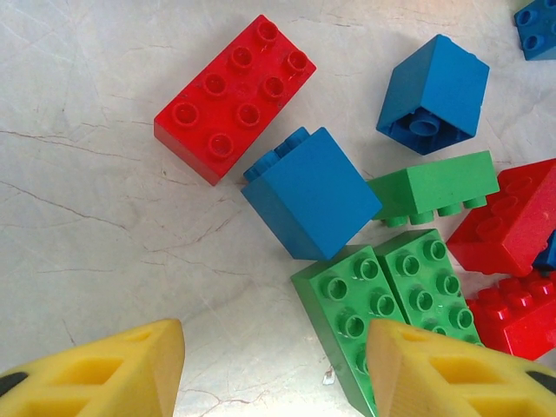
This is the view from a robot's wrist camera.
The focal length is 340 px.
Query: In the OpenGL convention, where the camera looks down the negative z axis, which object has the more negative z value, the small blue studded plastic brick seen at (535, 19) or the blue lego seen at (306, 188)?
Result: the small blue studded plastic brick
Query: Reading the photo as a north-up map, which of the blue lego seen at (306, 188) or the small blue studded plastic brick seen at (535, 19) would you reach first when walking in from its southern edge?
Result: the blue lego
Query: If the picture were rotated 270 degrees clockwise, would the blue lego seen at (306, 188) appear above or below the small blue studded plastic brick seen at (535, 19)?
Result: below
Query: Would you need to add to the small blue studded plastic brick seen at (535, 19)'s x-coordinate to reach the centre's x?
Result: no
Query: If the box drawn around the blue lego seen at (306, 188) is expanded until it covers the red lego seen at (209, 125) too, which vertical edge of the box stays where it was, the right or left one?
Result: right
